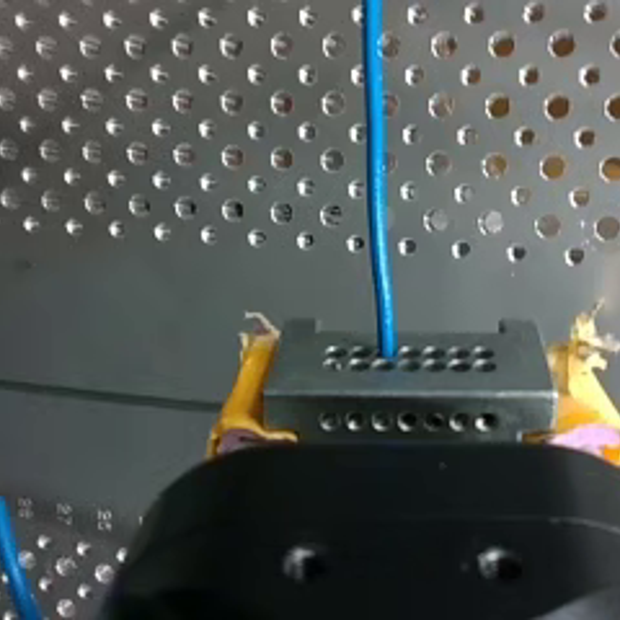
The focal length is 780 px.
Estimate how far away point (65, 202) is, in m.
0.32
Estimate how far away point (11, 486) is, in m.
0.34
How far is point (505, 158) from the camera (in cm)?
27.3
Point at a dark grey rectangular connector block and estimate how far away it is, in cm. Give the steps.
Position in the image: (463, 386)
Opposite edges: (267, 381), (551, 381)
Span in the image = 551 − 267 = 284 px
Actual span ≈ 4.1 cm
Depth = focal length × actual span ÷ span in the image = 780 × 4.1 ÷ 284 = 11.3 cm
